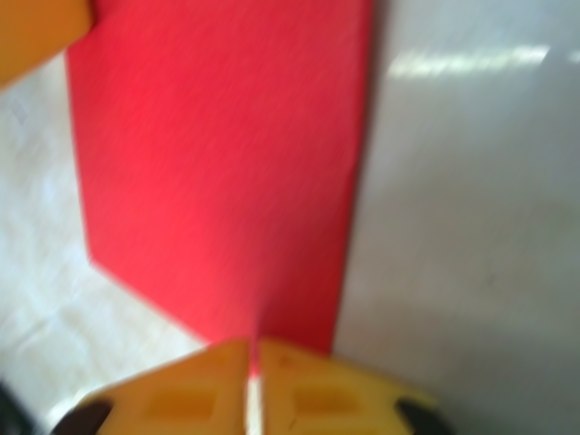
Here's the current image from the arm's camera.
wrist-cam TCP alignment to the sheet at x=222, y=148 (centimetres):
left by 0.7; up by 4.8
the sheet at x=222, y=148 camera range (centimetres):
8.0
